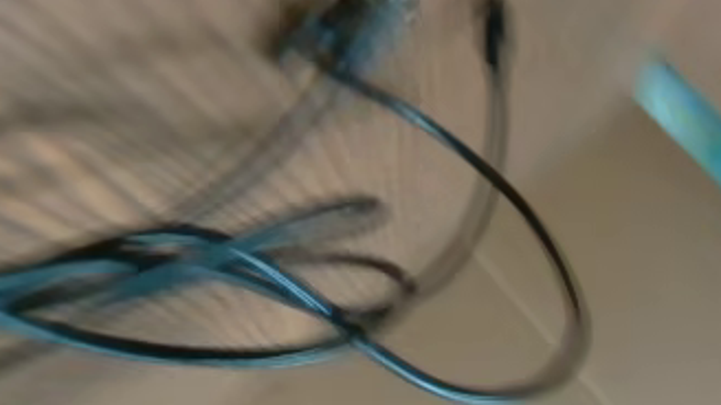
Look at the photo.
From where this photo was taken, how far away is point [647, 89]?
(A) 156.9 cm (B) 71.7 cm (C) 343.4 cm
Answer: B
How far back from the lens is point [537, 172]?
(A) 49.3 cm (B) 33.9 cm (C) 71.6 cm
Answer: C
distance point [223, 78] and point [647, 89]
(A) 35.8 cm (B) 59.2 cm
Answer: B
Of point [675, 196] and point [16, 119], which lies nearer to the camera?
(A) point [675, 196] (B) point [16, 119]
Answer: B
